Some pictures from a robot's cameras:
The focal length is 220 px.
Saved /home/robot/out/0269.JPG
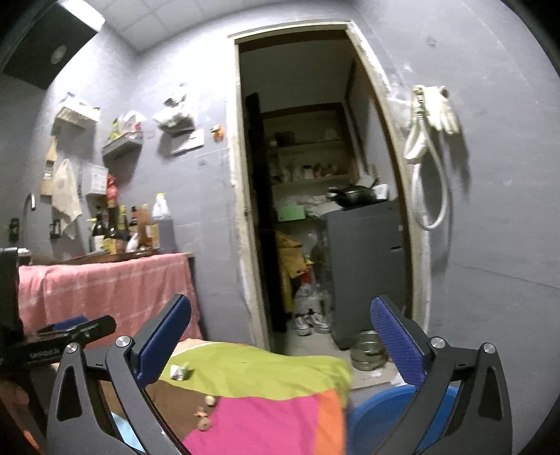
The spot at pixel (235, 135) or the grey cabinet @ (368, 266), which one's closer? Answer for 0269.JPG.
spot at pixel (235, 135)

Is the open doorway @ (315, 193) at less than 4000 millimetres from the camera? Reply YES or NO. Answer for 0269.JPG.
YES

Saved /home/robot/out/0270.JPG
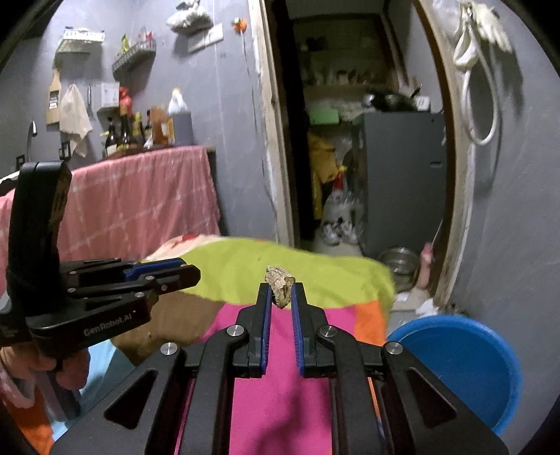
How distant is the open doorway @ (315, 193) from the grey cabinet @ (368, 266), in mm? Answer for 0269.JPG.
1126

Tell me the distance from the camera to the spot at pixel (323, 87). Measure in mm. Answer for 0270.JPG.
1584

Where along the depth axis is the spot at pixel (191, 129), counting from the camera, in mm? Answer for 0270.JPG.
638

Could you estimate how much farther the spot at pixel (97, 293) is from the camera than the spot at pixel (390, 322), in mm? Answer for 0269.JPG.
271

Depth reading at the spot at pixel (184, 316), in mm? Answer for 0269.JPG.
101

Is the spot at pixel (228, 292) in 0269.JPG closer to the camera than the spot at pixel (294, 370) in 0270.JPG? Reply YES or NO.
NO

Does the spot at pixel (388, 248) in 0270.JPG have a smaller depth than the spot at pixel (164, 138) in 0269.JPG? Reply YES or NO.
NO

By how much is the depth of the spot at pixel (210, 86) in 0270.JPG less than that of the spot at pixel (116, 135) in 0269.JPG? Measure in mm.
156

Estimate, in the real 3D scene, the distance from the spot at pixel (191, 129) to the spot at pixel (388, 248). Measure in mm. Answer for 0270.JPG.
1100

